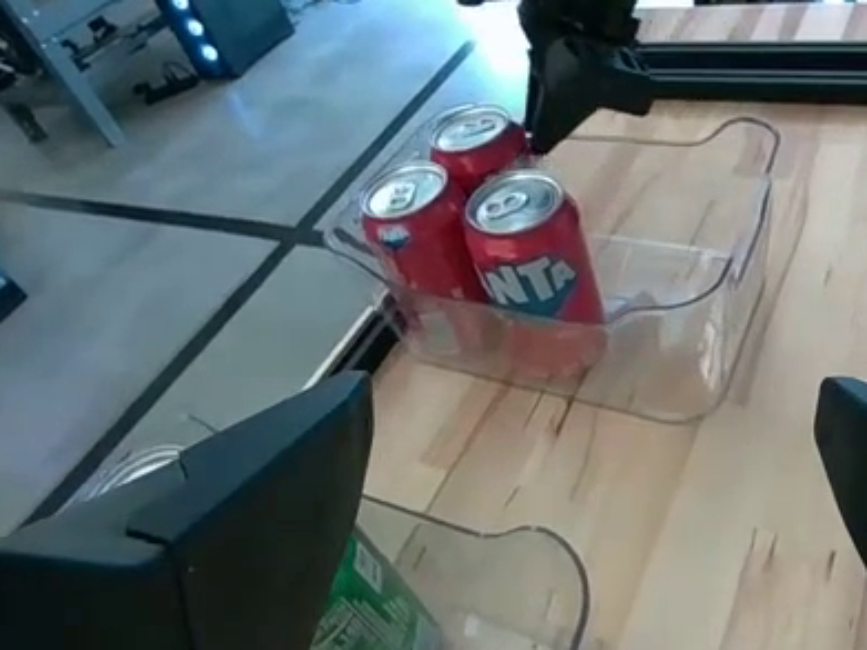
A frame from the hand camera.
Horizontally, relative to the green can at column 380, row 635, is the red can at column 528, row 247 left or right in the picture?
Right
For reaching the green can at column 380, row 635, does the red can at column 528, row 247 go up or down in the picture?
Down
